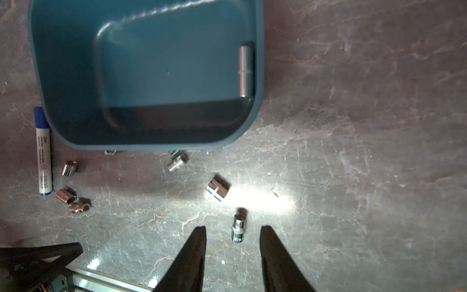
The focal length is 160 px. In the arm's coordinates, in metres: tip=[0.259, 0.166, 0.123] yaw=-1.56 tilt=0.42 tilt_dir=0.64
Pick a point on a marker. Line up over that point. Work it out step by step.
Marker: at (44, 156)
Spot straight below the gripper: (255, 174)
Gap right in the picture ≈ -0.354 m
Gap up in the picture ≈ 0.004 m
Picture right, in the arm's axes = (cos(yaw), sin(yaw)) = (cos(-1.56), sin(-1.56)) = (0.011, -1.000)
Picture up, in the arm's axes = (-sin(yaw), cos(yaw)) = (1.000, 0.011)
Move = gap right × picture right + gap up × picture up = -0.354 × (0.011, -1.000) + 0.004 × (1.000, 0.011) = (0.000, 0.354) m
Goal = tip + move = (0.259, 0.166) + (0.000, 0.354) = (0.259, 0.520) m
Distance to move = √(0.000² + 0.354²) = 0.354 m
Lined up to begin with (within 0.02 m)? 0.354 ≥ 0.02, so no
